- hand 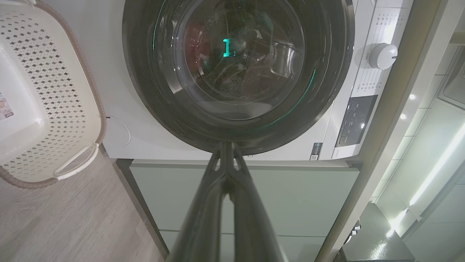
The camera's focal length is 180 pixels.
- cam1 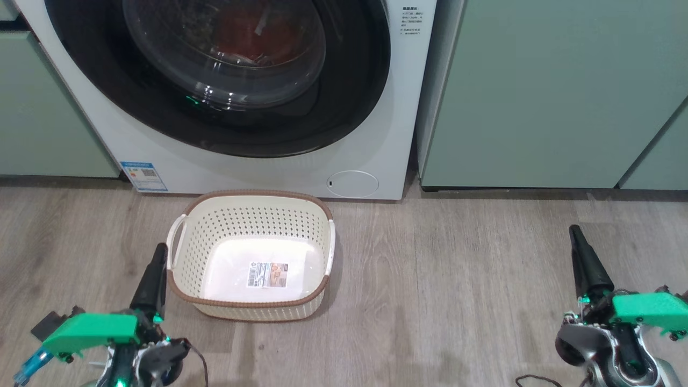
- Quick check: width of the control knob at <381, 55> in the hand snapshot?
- ~6 cm.
